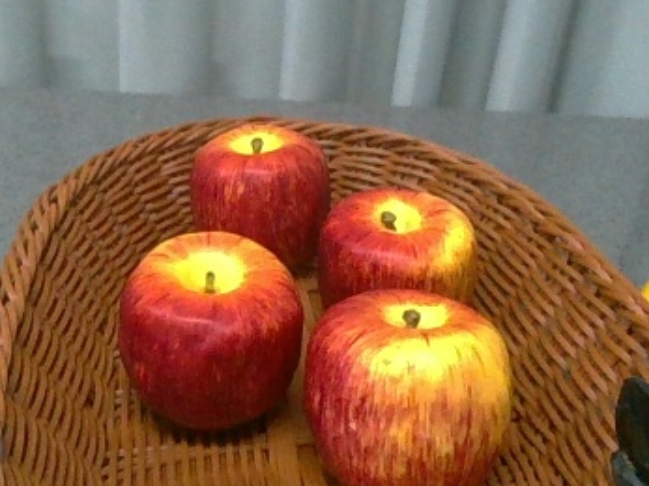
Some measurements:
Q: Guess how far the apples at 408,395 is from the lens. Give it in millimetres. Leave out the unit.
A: 229
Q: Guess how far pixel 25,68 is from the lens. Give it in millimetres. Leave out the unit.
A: 642
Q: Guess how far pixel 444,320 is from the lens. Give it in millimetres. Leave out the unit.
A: 254
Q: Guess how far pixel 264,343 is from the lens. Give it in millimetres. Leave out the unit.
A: 253
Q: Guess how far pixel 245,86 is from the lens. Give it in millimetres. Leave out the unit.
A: 692
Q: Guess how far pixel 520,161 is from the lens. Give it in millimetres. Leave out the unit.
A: 581
